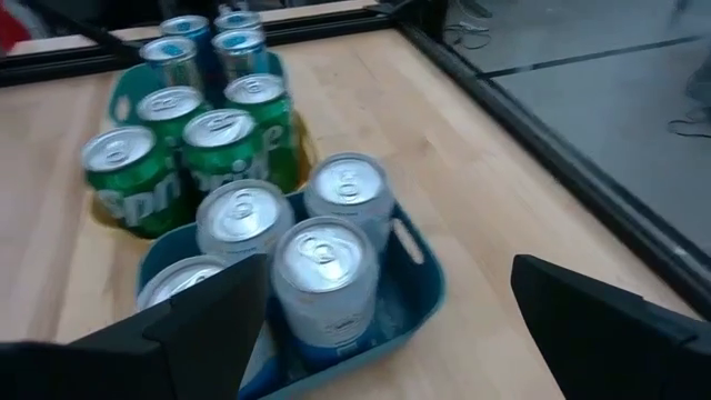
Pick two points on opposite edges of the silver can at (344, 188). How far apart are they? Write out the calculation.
True size ≈ 6.5 cm
Edge pixels: (312, 171), (391, 213)
Size in the image = √((391 − 312)² + (213 − 171)²) = 89 px
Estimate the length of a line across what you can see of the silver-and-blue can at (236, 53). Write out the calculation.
True size ≈ 4.6 cm
Edge pixels: (220, 58), (264, 47)
Size in the image = √((264 − 220)² + (58 − 47)²) = 45 px
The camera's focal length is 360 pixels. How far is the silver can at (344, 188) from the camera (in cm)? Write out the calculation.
Distance = focal length × true size ÷ size in the image = 360 × 6.5 ÷ 89 = 26.3 cm
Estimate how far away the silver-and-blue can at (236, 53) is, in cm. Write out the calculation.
Distance = focal length × true size ÷ size in the image = 360 × 4.6 ÷ 45 = 36.8 cm
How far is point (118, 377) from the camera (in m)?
0.050
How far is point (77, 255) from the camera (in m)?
0.357
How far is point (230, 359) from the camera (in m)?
0.084
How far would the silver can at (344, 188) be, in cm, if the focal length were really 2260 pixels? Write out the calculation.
Distance = focal length × true size ÷ size in the image = 2260 × 6.5 ÷ 89 = 165.1 cm
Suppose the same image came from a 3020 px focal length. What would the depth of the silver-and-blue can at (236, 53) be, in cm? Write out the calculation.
Distance = focal length × true size ÷ size in the image = 3020 × 4.6 ÷ 45 = 308.7 cm
